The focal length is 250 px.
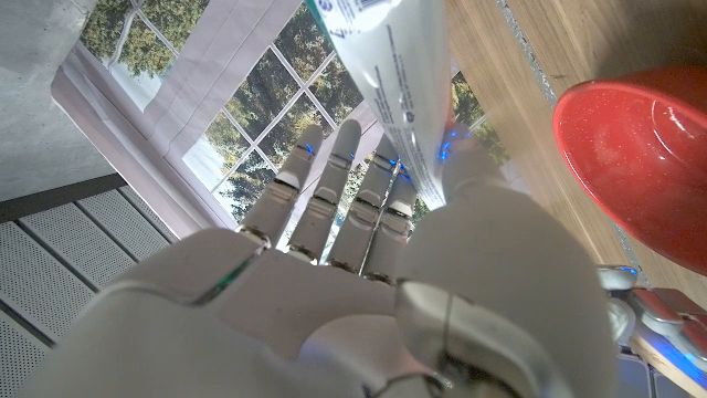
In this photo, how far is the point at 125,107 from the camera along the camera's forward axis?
0.68m

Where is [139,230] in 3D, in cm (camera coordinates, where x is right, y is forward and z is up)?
(-108.5, 123.4, -10.6)

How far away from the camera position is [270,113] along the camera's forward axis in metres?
0.63

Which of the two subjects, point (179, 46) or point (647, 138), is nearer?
point (647, 138)

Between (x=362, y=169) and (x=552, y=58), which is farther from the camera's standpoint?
(x=362, y=169)

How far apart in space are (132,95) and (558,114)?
927 mm

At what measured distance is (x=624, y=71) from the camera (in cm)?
21.2

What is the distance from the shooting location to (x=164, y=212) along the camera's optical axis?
728 mm

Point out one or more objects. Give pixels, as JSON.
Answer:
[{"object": "toothpaste tube", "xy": [394, 73]}]

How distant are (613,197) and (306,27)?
61.1 cm

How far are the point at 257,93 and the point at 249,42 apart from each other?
0.338 ft

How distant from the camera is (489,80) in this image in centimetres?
44.9

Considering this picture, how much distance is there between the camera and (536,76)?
0.32m

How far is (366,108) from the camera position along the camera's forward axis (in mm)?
600

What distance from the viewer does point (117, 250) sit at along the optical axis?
111.6 centimetres

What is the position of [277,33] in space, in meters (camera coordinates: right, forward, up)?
(-0.185, 0.574, 0.372)

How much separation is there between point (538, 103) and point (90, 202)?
171.8cm

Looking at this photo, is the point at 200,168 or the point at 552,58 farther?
the point at 200,168
